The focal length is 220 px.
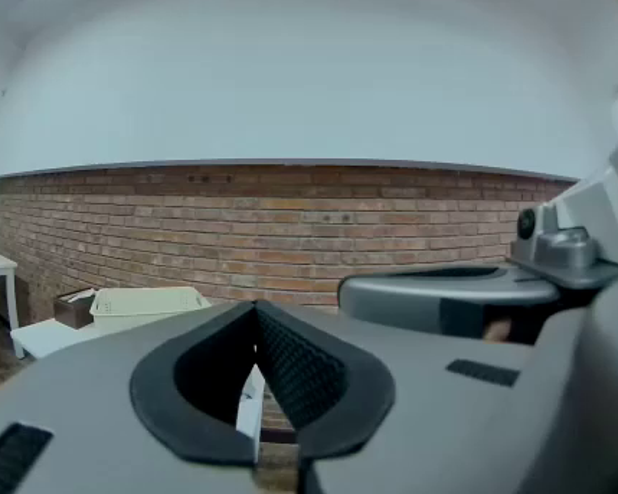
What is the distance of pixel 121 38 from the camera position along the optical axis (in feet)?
1.956

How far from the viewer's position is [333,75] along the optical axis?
74.6 centimetres

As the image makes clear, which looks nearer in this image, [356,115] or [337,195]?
[356,115]

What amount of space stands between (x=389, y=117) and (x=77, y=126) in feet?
5.372

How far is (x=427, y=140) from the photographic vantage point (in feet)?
2.696

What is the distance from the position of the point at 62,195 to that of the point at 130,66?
3.096 ft

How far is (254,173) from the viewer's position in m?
0.912

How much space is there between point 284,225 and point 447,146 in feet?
2.587

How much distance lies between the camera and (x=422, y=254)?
1.013 metres

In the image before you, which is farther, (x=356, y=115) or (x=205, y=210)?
(x=205, y=210)

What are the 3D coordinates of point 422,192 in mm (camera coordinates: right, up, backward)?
(546, 237, -995)

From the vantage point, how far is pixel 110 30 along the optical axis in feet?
1.863

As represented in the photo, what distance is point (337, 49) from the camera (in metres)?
0.728

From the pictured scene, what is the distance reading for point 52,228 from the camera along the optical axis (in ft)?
2.646

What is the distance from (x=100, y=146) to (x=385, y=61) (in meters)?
1.451

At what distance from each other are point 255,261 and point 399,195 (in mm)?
716

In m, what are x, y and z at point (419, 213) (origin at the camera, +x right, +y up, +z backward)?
(0.521, 0.137, -1.000)

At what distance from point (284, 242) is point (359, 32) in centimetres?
104.1

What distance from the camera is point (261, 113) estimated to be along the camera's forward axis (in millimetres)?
746

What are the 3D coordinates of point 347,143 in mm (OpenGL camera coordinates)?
(165, 394, -793)
